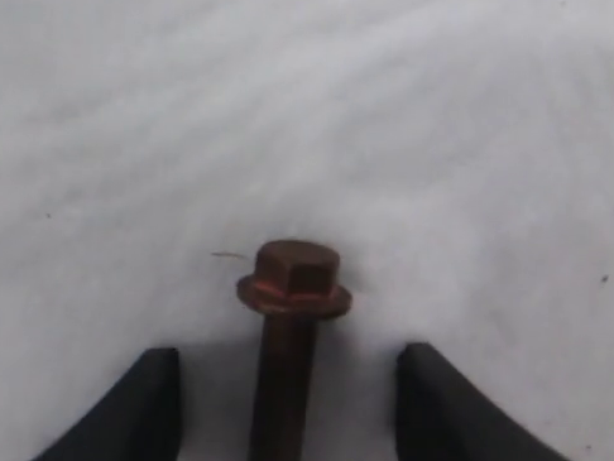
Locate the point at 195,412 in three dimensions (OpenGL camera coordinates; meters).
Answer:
(-0.021, -0.034, -0.119)

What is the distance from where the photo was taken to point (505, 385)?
0.395ft

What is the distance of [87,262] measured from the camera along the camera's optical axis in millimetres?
109

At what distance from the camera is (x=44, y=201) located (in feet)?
0.348

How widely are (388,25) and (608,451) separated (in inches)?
3.62

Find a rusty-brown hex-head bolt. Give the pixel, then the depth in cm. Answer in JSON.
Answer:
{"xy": [288, 354], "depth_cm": 10.9}

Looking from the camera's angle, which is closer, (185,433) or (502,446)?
(502,446)

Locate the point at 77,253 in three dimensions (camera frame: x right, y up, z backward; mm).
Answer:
(-40, -4, -108)

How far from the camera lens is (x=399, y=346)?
11.8cm

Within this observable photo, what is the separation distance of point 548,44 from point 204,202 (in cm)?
6.6

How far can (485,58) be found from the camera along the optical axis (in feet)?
0.350

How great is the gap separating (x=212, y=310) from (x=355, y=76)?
0.049 meters

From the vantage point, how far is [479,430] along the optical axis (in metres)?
0.087

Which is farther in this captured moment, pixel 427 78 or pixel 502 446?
pixel 427 78

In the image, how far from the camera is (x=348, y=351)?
0.386ft

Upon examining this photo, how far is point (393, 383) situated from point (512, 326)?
25 mm

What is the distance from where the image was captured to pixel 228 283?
113 mm
